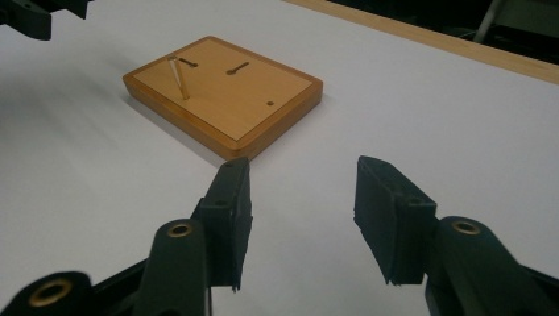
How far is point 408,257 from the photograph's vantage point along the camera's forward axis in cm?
7.5

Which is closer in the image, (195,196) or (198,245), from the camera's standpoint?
(198,245)

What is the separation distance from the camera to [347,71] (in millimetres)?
329

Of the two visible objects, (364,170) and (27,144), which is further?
(27,144)

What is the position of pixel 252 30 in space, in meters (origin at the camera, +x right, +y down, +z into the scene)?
(-0.037, -0.177, 0.399)

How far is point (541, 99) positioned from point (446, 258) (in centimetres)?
34.3

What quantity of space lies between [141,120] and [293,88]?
0.489ft

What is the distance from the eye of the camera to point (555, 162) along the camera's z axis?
0.238 meters

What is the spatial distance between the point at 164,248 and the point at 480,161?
26.2 cm

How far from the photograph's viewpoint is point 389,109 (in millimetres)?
283

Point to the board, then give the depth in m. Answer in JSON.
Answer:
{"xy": [226, 92], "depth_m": 0.267}

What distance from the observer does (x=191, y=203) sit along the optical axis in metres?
0.211

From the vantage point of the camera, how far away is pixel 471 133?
0.261 meters

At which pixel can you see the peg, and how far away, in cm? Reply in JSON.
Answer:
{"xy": [178, 78], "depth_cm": 25.5}

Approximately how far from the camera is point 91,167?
0.774ft

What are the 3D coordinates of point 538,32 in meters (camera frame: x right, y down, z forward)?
(1.411, -0.684, 1.553)

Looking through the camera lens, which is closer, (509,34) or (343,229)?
(343,229)

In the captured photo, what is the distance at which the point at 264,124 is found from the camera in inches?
9.32

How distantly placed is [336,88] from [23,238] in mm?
292
